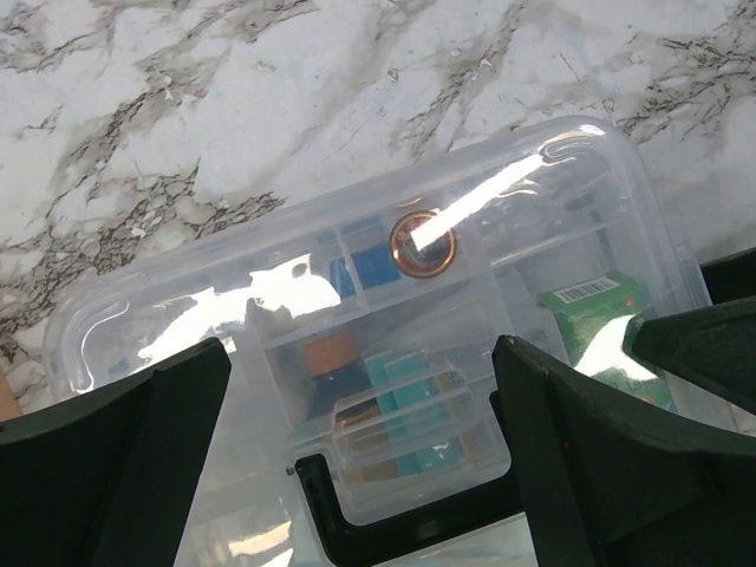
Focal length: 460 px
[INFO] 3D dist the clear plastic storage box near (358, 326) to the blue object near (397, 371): 2 centimeters
